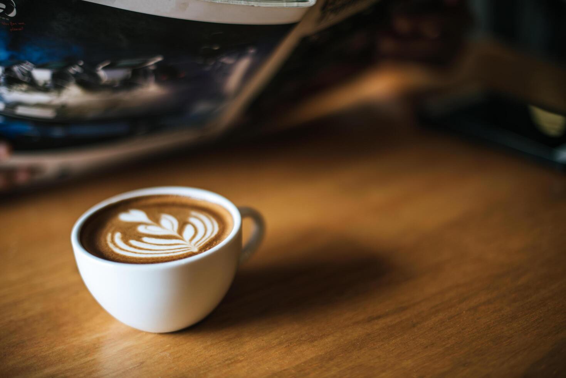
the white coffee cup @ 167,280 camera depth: 38.9 cm
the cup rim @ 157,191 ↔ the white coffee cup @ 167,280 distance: 8.2 cm
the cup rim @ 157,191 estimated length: 9.9 cm
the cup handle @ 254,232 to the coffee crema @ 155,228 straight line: 6.4 cm
